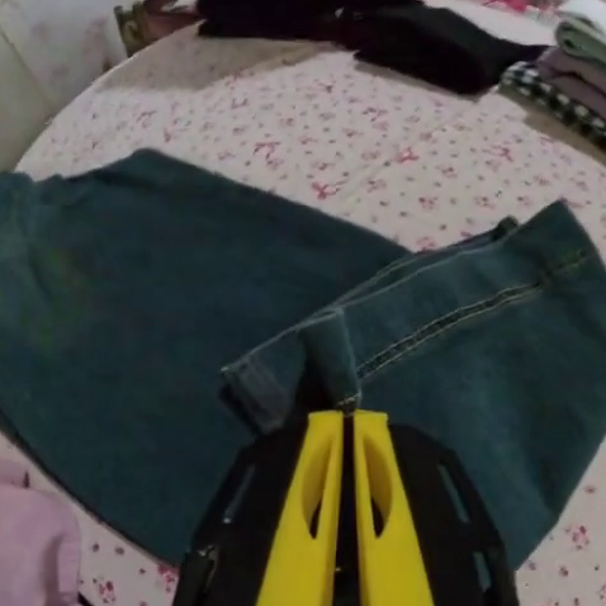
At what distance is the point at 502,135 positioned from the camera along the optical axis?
15.11 inches

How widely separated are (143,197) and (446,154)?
31.7cm

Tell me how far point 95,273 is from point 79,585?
0.273 m

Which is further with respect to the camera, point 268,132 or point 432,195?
point 268,132

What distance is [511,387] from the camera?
0.207m

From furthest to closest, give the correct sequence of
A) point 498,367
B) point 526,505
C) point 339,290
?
point 339,290 > point 498,367 > point 526,505

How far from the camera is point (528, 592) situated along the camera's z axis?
0.142 metres

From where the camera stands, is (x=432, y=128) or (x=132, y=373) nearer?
(x=132, y=373)

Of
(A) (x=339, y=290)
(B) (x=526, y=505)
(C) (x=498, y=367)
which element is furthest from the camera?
(A) (x=339, y=290)

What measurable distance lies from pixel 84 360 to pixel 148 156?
9.66 inches

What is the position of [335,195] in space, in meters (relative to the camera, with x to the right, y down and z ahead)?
(0.029, -0.102, 0.338)

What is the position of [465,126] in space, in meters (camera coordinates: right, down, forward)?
(0.186, -0.227, 0.394)

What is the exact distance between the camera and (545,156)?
0.361 meters

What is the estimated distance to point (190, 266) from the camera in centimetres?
30.1

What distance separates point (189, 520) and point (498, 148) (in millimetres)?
473

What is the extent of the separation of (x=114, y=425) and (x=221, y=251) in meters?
0.163

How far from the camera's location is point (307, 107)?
0.440 metres

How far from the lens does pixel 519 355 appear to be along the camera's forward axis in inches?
8.56

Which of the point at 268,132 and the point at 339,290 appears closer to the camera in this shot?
the point at 339,290

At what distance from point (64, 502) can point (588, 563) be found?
40.4 centimetres

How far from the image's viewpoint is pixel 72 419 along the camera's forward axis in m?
0.250

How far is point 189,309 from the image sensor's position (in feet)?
0.916

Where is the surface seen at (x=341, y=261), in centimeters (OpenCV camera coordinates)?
(2.9, -3.3, 28.0)
